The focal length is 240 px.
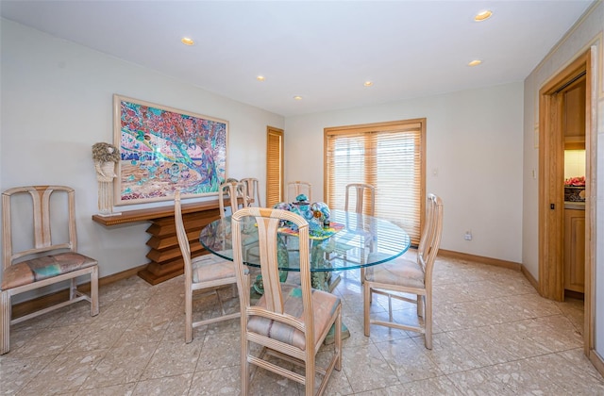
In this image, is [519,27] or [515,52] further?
[515,52]

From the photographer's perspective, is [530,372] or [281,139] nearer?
[530,372]

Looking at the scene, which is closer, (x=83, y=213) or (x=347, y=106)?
(x=83, y=213)

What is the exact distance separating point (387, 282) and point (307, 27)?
211cm

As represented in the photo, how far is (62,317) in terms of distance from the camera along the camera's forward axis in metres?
2.09

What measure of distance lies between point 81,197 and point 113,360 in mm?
1648

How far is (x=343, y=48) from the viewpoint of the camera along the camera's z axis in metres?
2.29

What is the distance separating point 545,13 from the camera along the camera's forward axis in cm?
180

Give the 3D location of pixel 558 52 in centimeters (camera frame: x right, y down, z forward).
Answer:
(234, -133, 220)

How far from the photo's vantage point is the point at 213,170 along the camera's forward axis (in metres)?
3.64

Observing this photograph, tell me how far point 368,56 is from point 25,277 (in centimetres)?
341

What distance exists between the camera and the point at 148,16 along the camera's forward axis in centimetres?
185

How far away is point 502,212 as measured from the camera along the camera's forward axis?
324cm

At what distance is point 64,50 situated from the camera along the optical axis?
7.34 ft

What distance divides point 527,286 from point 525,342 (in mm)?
1221

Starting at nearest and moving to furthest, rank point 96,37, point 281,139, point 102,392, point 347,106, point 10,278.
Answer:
point 102,392 < point 10,278 < point 96,37 < point 347,106 < point 281,139

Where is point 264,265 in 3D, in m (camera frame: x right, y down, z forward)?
(-0.18, 0.33, 1.18)

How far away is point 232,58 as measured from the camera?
2.52 metres

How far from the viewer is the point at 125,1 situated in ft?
5.53

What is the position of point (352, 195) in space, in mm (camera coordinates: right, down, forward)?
(924, -43, 4418)

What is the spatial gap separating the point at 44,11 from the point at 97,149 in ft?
3.54

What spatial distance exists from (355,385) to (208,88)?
12.2 feet

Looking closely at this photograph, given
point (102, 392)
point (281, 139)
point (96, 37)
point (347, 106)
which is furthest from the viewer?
point (281, 139)
